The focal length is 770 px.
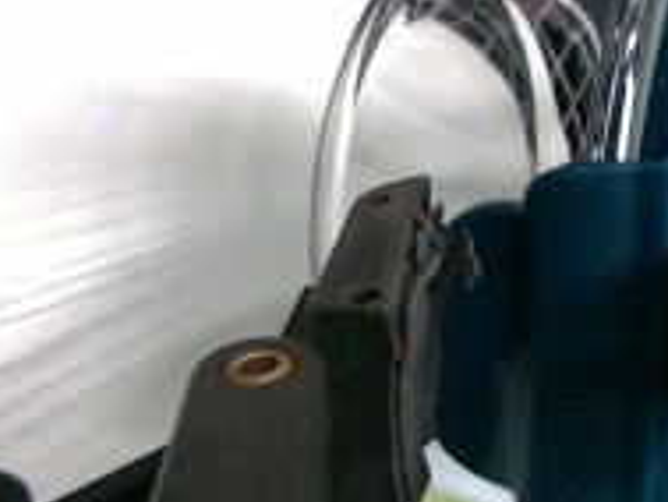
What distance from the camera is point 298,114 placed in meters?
0.574

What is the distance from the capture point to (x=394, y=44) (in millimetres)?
164

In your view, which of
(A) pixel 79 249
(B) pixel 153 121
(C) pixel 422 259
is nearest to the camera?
(C) pixel 422 259

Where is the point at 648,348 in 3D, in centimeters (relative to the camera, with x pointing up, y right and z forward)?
(-1.2, 3.9, 9.0)

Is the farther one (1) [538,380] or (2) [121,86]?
(2) [121,86]

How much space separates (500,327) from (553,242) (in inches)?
0.75

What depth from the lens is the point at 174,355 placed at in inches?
15.43

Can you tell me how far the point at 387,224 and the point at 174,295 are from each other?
12.96 inches

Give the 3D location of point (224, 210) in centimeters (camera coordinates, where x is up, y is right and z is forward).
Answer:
(2.4, -6.1, 46.8)

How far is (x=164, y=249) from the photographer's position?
1.401ft

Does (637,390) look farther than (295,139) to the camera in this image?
No

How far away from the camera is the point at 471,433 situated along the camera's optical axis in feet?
0.390

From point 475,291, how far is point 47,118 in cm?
38.5

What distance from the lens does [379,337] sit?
2.96 inches

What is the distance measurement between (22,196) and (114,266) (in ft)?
0.178

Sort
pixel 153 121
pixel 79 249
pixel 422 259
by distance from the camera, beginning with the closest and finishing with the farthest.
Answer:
pixel 422 259
pixel 79 249
pixel 153 121

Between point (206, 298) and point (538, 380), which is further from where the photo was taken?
point (206, 298)

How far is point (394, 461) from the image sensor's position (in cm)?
7.9

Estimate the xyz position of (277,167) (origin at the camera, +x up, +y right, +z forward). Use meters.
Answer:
(0.055, -0.035, 0.523)

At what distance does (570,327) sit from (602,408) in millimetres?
12

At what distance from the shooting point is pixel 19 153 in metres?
0.419

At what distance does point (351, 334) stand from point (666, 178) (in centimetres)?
4.2

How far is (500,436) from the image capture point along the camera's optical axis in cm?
11.5
